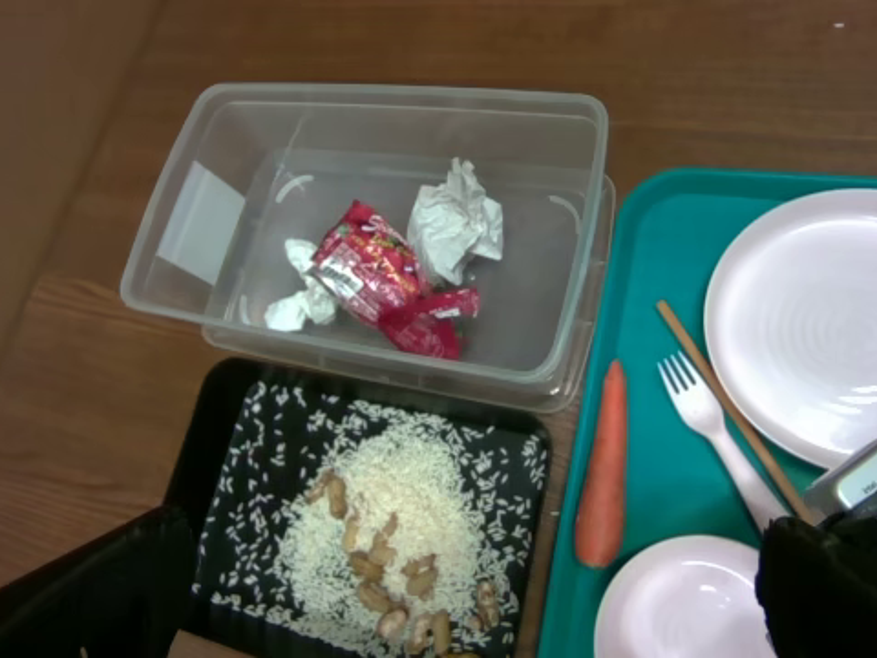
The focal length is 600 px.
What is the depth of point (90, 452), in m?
0.499
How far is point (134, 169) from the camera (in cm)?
59.0
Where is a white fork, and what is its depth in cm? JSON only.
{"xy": [689, 393], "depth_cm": 38.7}
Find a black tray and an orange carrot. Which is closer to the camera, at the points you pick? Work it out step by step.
Black tray: at (218, 622), depth ~ 42.5 cm
Orange carrot: at (600, 520), depth ~ 36.0 cm
Depths: 36.0 < 42.5
Closer to the camera: orange carrot
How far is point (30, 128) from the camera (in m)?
0.563
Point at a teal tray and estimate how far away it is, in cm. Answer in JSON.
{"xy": [689, 209], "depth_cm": 43.0}
